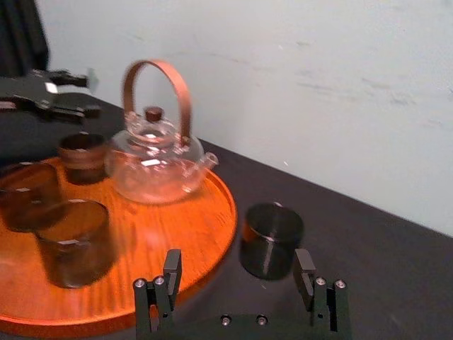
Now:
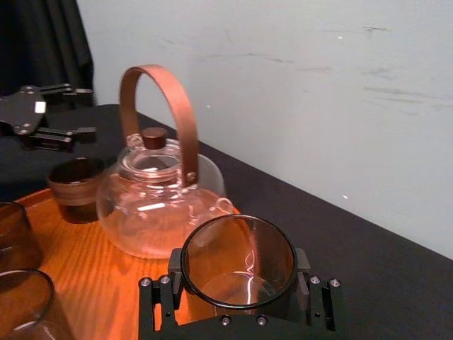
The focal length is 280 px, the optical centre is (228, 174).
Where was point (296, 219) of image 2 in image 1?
[253, 178]
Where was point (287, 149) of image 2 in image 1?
[243, 129]
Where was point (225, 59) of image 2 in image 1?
[192, 56]
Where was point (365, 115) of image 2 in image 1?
[298, 102]
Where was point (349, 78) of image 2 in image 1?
[287, 76]
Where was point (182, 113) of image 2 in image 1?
[183, 95]
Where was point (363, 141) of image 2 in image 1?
[297, 121]
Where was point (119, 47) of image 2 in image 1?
[83, 38]
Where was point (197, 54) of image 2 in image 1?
[166, 51]
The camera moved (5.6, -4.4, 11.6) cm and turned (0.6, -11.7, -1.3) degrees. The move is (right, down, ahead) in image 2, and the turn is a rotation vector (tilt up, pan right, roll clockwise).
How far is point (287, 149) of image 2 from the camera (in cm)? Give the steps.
Match in image 1: (243, 129)
Lens distortion: small
Corrected for the turn = (243, 129) rotated by (-0.6, 11.7, 1.3) degrees = (303, 132)
Shift in y = 132 - 149 = -17 px
Pixels from centre = 132 - 174 = -42 px
Depth = (focal length * move down - pixels from centre * move ahead) / shift = (280 * (-4.4) - (-42) * 11.6) / (-17) = (-1232 - (-487.2)) / (-17) = -744.8 / (-17) = 43.8 cm
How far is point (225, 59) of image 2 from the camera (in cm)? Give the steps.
Match in image 1: (192, 56)
Lens distortion: small
Corrected for the turn = (192, 56) rotated by (-0.6, 11.7, 1.3) degrees = (252, 60)
Shift in x = 252 - 225 = 27 px
Pixels from centre = 252 - 228 = 24 px
Depth = (focal length * move right - pixels from centre * move ahead) / shift = (280 * 5.6 - 24 * 11.6) / 27 = (1568 - 278.4) / 27 = 1289.6 / 27 = 47.8 cm
